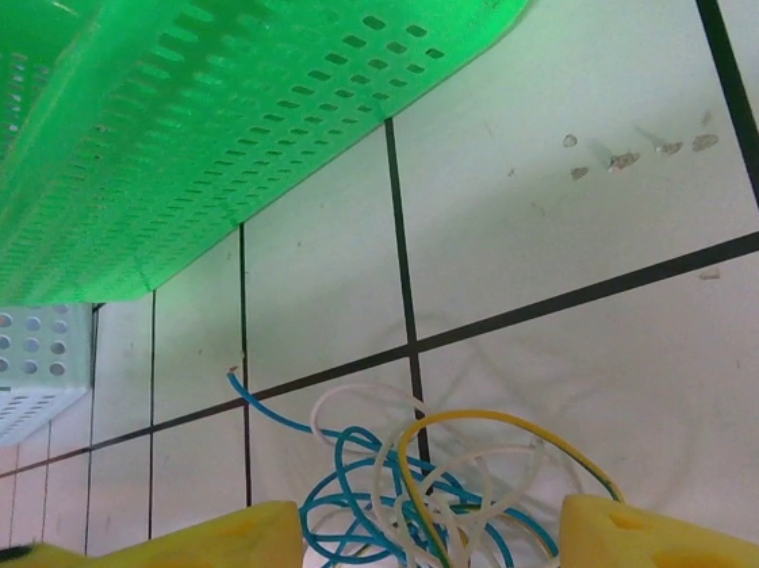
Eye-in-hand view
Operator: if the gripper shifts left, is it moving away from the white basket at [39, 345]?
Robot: No.
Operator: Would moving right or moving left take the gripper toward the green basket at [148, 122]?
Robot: Left.
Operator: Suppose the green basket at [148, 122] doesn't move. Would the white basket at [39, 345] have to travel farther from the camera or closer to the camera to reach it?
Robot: Closer.
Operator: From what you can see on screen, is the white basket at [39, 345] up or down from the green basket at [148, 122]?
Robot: Down.
